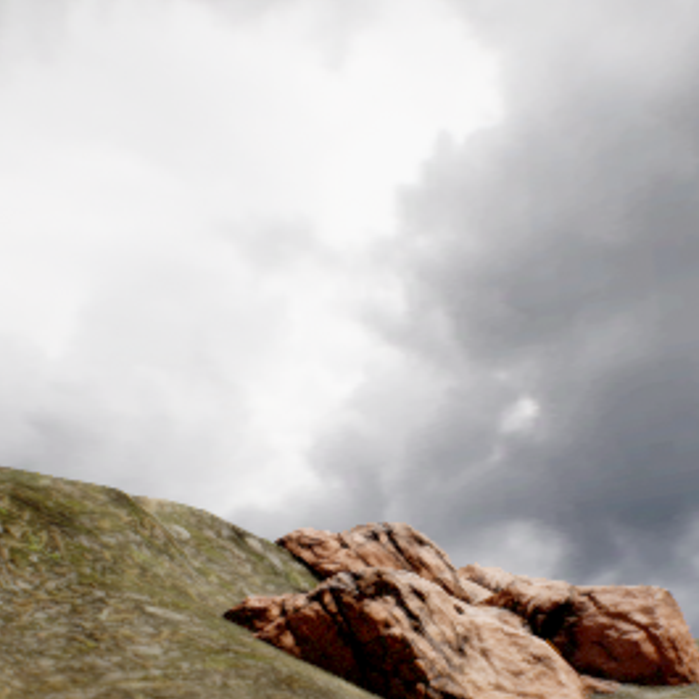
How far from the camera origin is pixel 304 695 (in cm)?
3136

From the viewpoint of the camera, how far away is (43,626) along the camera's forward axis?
35.6m

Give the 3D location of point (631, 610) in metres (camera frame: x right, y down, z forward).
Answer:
(15.62, 14.67, 44.20)

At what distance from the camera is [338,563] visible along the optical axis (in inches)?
2420

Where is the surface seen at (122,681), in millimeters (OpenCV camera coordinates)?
(-8578, 12750, 30383)

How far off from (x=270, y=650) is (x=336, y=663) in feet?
10.4

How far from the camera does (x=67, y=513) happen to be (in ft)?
164

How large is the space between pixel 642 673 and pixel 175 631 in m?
23.7

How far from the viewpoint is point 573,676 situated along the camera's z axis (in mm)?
38736

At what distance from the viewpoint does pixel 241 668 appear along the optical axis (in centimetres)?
3316

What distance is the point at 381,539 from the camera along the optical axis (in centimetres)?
6554

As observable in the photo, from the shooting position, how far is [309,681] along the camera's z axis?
3299cm

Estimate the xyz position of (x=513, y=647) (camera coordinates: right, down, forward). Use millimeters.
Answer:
(8272, 15255, 40228)

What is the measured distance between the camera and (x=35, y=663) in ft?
103
